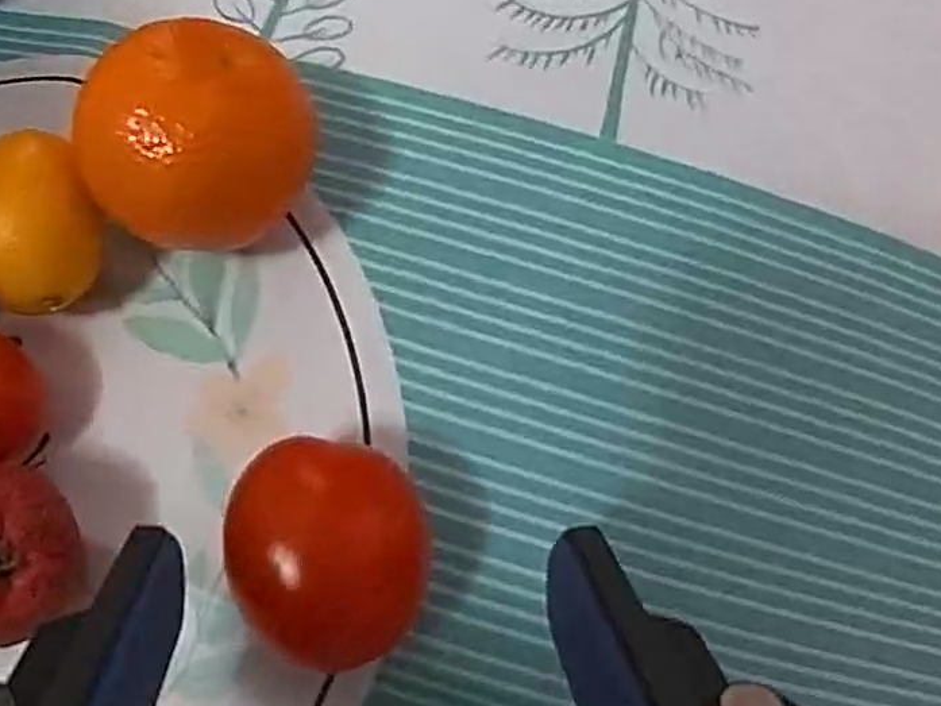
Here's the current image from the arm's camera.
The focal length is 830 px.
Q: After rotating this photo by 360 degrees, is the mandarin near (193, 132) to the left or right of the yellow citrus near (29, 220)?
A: right
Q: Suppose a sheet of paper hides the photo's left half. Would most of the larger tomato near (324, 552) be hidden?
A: yes
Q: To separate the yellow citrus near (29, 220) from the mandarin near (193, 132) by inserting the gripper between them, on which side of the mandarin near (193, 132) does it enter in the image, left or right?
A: left
